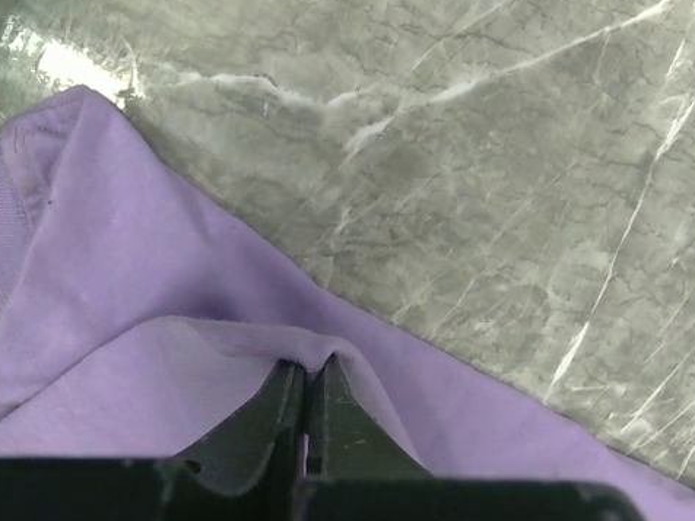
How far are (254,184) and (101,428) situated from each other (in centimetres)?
10.6

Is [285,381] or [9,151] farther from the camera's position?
[9,151]

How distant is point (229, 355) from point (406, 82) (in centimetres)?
12.3

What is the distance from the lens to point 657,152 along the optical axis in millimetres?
258

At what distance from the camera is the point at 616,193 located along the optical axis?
256 mm

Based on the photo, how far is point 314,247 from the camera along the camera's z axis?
22.2 cm

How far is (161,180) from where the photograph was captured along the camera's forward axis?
19.1cm

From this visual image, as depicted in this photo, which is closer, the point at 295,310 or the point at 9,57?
the point at 9,57

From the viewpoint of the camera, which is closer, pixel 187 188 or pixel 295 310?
pixel 187 188

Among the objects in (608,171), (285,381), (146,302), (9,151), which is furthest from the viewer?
(608,171)

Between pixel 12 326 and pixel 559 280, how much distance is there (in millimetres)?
219

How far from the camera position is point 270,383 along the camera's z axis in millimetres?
117

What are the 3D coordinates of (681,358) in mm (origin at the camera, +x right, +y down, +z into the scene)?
(170, 50, 290)

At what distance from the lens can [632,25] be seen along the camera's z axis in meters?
0.240

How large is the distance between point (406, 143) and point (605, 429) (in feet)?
0.594

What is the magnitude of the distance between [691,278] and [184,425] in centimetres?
24.6

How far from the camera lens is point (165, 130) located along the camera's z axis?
198 millimetres

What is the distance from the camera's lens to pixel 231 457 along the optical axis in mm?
79

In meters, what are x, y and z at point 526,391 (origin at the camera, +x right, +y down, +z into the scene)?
(0.084, 0.062, 0.267)

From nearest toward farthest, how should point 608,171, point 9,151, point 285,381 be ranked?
point 285,381 < point 9,151 < point 608,171

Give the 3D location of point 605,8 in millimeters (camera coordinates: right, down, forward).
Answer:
(103, -101, 235)

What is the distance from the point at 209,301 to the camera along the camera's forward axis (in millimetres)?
208

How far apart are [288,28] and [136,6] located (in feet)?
0.164
